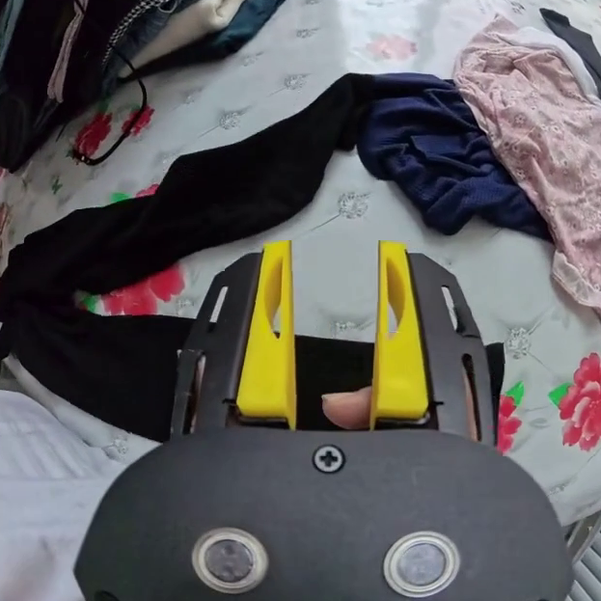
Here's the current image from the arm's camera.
Q: How do pixel <286, 16> and pixel <447, 20> compare, which is closer to the camera? Use a full sentence.
A: Between pixel <286, 16> and pixel <447, 20>, the one closer to the camera is pixel <447, 20>.
Q: Compare the depth of pixel <378, 109> and pixel <185, 48>. Which is farther? Use a full sentence.
A: Of pixel <378, 109> and pixel <185, 48>, the more remote from the camera is pixel <185, 48>.
Q: Depth estimate for pixel <93, 333>, please. Use a full sentence.
A: Pixel <93, 333> sits 366mm from the camera.
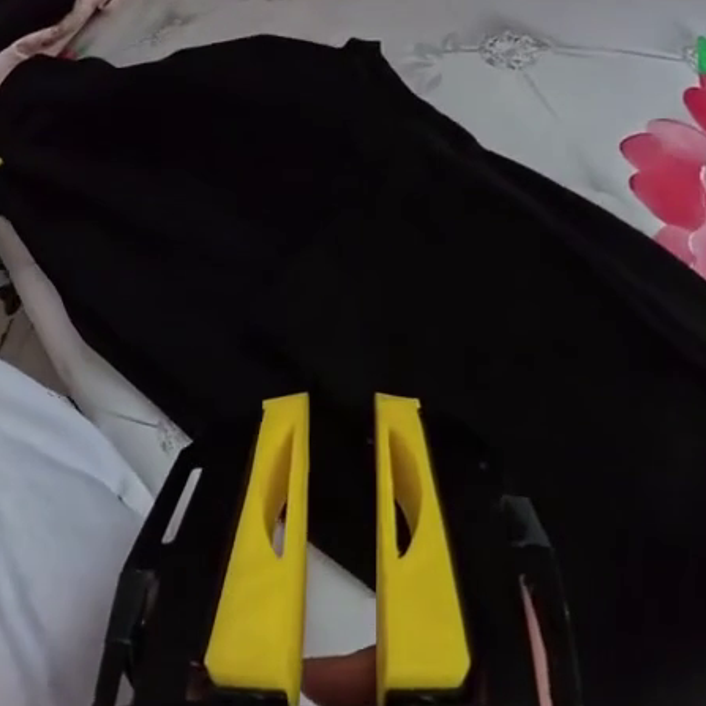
Q: How do pixel <653, 662> and pixel <414, 447> compare, which is closer to the camera? Use a full sentence.
A: Between pixel <653, 662> and pixel <414, 447>, the one closer to the camera is pixel <414, 447>.
Q: Compare the depth of pixel <234, 463> and pixel <607, 700>. Which is farther? Use a full sentence.
A: Of pixel <234, 463> and pixel <607, 700>, the more remote from the camera is pixel <607, 700>.
Q: Depth estimate for pixel <504, 153>, please. Use a full sentence.
A: Pixel <504, 153> sits 212mm from the camera.
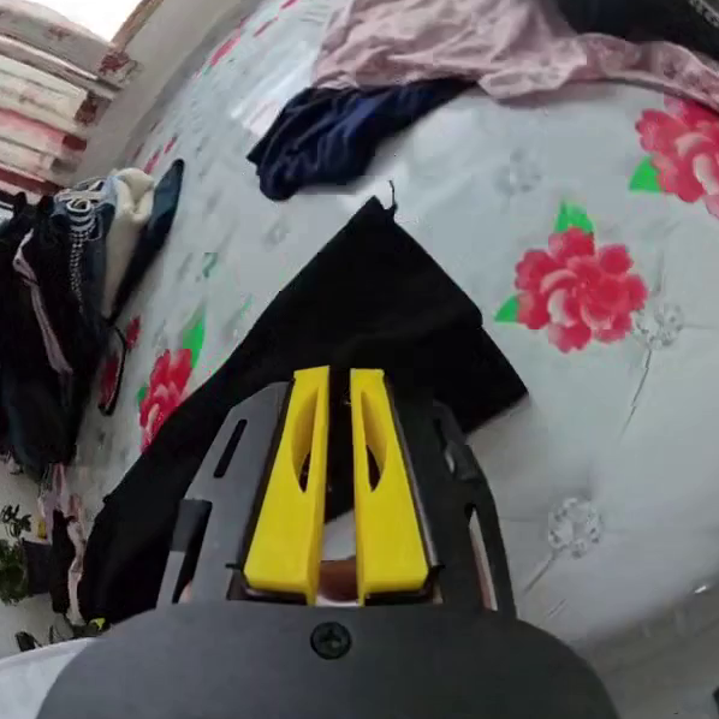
Q: How do pixel <546, 607> and pixel <489, 94> compare, which is closer to the camera? Use a full sentence.
A: Between pixel <546, 607> and pixel <489, 94>, the one closer to the camera is pixel <546, 607>.
Q: Compare the depth of pixel <357, 129> and pixel <229, 110>. Which is farther? Use a full sentence.
A: Of pixel <357, 129> and pixel <229, 110>, the more remote from the camera is pixel <229, 110>.
Q: Depth estimate for pixel <356, 203>, please. Use a full sentence.
A: Pixel <356, 203> sits 316mm from the camera.
